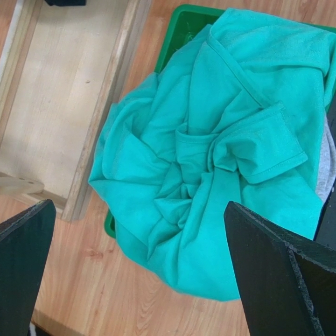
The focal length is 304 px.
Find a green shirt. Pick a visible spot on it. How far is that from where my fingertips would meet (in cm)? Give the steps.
Where the fingertips would meet: at (139, 209), depth ≈ 14.9 cm
Green shirt: at (209, 154), depth ≈ 33.7 cm
Forward = object depth − fingertip depth = 33.7 − 14.9 = 18.8 cm
Right of the fingertips ≈ 7.7 cm
Down from the fingertips ≈ -3.7 cm
Total distance = √(forward² + right² + down²) = √(18.8² + 7.7² + (-3.7)²) = 20.6 cm
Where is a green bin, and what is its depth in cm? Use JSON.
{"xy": [182, 17], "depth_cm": 46.2}
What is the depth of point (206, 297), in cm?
32.5
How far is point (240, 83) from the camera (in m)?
0.346
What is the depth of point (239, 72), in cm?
34.5
